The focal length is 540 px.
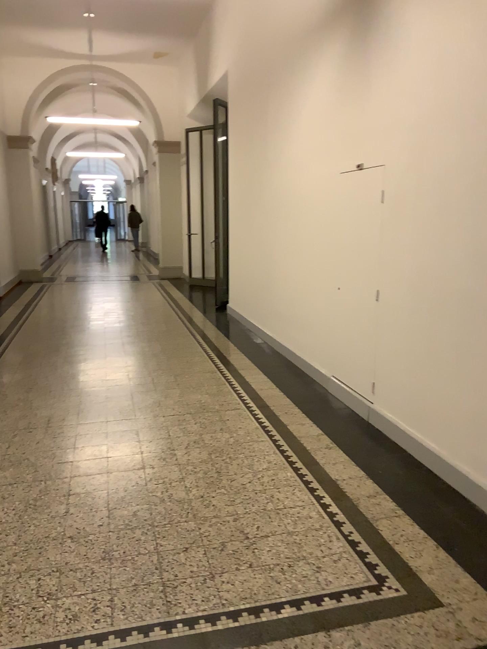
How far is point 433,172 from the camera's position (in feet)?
9.68

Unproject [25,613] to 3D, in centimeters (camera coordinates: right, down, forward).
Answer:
(-80, 107, 198)

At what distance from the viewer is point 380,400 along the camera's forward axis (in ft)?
12.1

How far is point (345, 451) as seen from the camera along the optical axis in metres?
3.31

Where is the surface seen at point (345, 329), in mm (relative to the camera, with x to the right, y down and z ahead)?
(780, 54, 4191)

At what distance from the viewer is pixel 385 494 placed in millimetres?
2793

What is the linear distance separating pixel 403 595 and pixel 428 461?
1149 mm

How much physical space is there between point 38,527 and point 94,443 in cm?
92

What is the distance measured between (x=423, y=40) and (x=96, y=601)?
10.4 ft

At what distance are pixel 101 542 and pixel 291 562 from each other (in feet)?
2.76

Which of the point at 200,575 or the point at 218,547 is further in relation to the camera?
the point at 218,547

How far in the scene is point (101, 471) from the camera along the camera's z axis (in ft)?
9.99

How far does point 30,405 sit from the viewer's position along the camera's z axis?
406 cm

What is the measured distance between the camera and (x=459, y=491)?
2.81m

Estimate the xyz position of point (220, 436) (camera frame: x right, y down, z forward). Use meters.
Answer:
(-0.16, 0.75, 3.55)

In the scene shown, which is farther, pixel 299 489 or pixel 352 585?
pixel 299 489

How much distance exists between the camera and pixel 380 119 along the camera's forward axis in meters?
3.48

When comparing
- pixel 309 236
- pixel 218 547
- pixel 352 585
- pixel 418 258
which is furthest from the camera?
pixel 309 236

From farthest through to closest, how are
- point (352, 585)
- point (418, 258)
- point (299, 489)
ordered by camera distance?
point (418, 258)
point (299, 489)
point (352, 585)

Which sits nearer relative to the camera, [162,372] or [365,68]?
[365,68]

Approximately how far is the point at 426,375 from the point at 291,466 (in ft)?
3.09

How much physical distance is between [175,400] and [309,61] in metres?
3.08

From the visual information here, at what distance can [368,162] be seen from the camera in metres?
3.66
